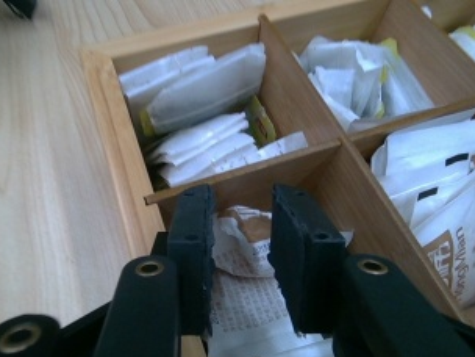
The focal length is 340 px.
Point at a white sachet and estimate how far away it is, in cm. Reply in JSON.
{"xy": [224, 83], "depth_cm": 14.9}
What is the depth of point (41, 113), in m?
0.219
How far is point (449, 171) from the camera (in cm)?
12.6
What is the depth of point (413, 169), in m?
0.124
